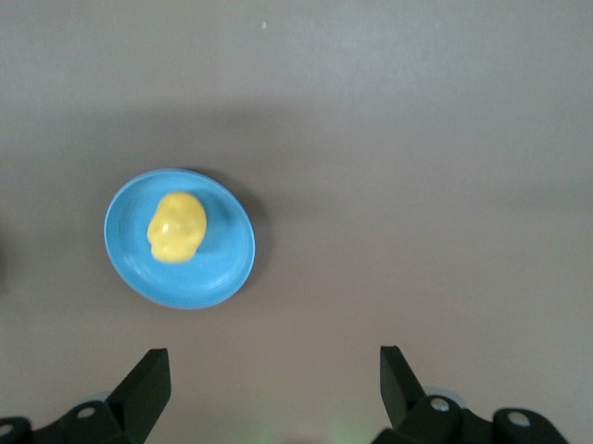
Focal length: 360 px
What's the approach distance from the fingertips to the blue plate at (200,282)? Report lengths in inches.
13.4
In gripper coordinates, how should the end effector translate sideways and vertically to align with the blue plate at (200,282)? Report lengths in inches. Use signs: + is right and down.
-4.9, 2.5
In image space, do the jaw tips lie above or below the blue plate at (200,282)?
below
